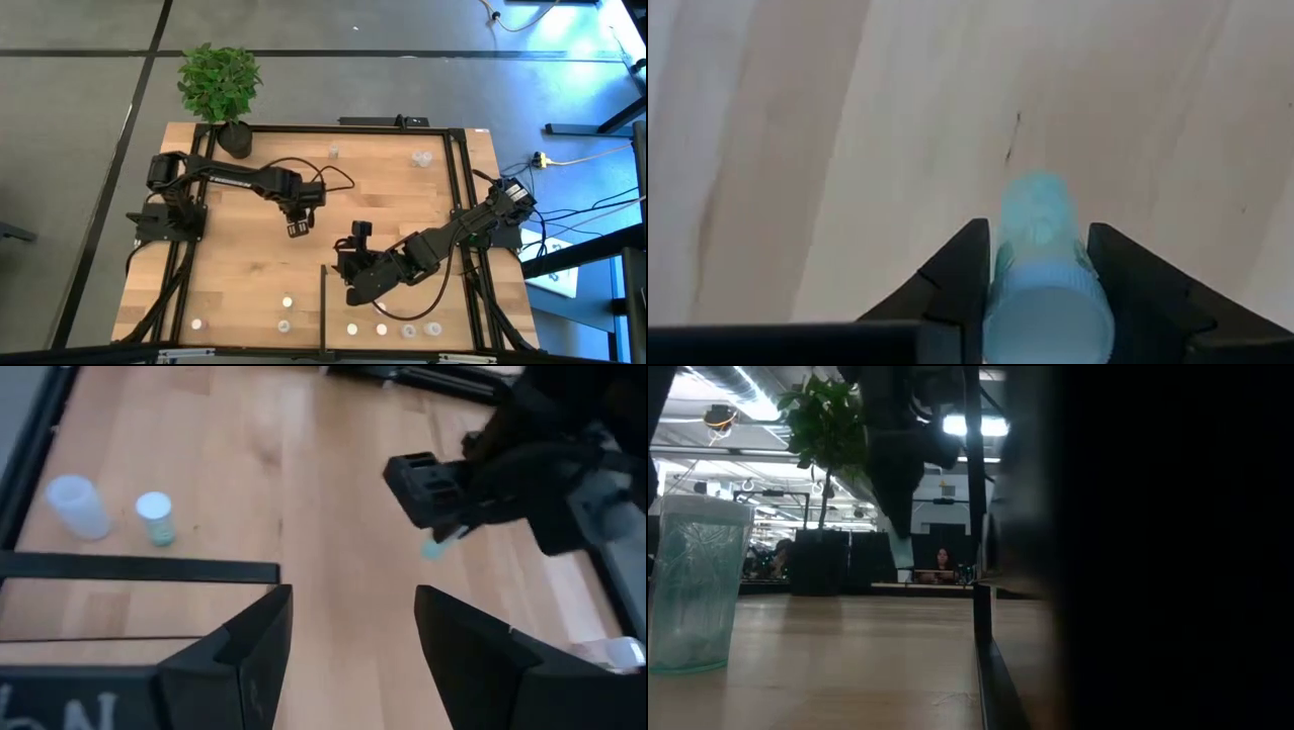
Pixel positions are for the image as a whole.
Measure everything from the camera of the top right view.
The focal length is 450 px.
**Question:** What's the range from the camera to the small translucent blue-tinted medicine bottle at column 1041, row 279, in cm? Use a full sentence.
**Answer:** The small translucent blue-tinted medicine bottle at column 1041, row 279 has a depth from the camera of 7.7cm.

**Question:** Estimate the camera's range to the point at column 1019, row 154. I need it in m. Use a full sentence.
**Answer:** The point at column 1019, row 154 has a depth from the camera of 0.188m.

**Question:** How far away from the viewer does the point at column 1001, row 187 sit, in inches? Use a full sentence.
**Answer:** The range from the camera to the point at column 1001, row 187 is 7.6in.

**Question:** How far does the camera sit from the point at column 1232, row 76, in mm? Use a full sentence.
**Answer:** In camera coordinates, the point at column 1232, row 76 has a depth of 171mm.

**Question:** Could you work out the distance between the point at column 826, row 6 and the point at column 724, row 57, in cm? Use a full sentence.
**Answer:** A string stretched from the point at column 826, row 6 to the point at column 724, row 57 would measure 5.2cm.

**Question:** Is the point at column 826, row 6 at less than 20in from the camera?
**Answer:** yes

